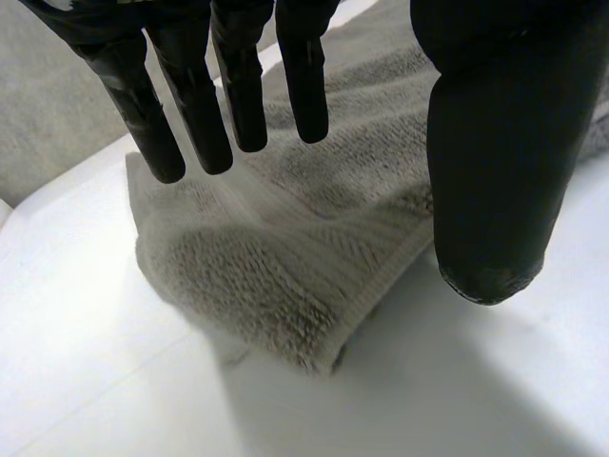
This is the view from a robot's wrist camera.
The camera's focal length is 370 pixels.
Range to pixel <29, 397> (cm)?
Answer: 19.3
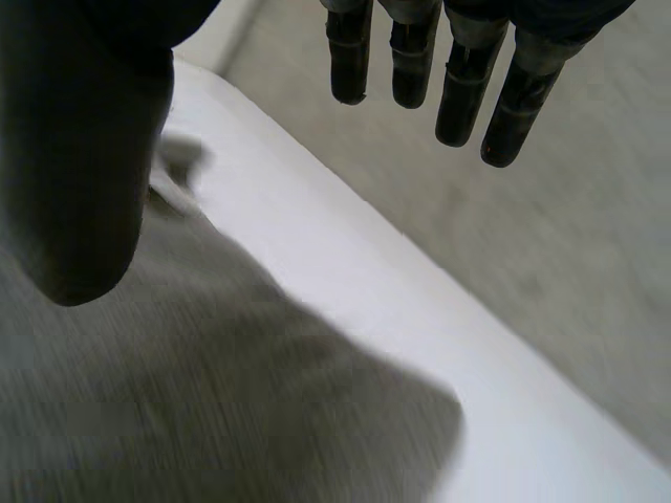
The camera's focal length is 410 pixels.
Range to pixel <609, 445> (cm)?
Answer: 48.0
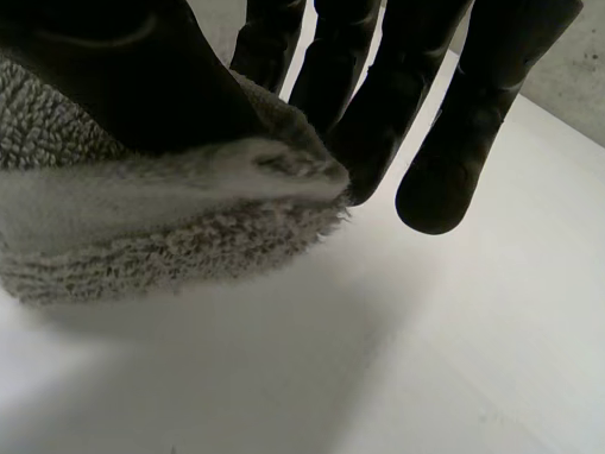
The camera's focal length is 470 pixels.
Range to pixel <599, 6> (cm)?
Answer: 55.7
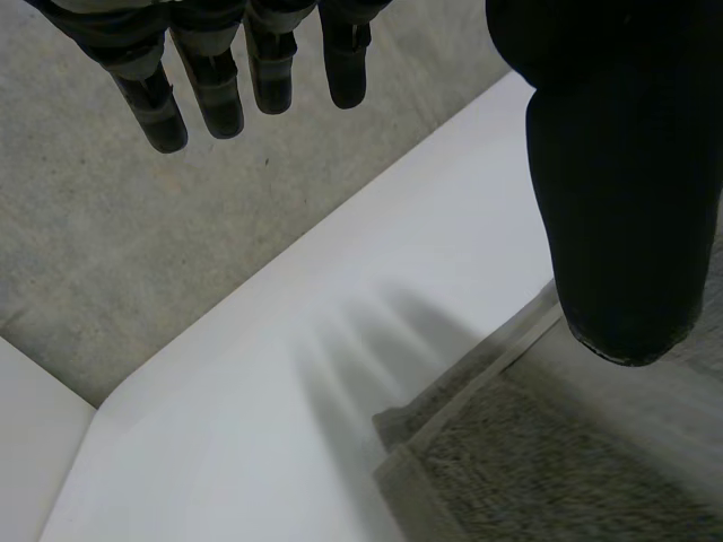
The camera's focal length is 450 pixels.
Range to pixel <420, 72> (cm)?
Answer: 57.0
